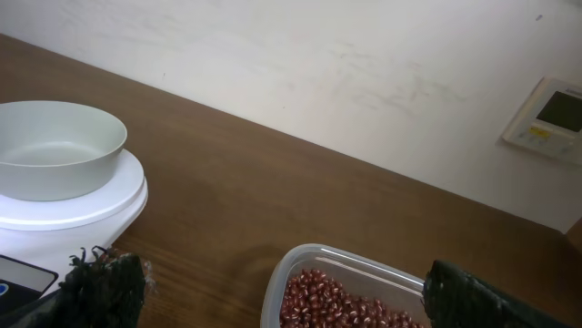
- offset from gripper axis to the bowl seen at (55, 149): 0.247 m left, 0.043 m down.
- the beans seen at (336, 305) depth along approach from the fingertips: 0.098 m.
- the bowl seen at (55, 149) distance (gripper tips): 0.328 m.
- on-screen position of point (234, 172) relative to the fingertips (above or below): Above.
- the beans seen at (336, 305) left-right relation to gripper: Right.
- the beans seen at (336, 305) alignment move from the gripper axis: 0.039 m right, 0.133 m down.
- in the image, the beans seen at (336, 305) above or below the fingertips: Below.
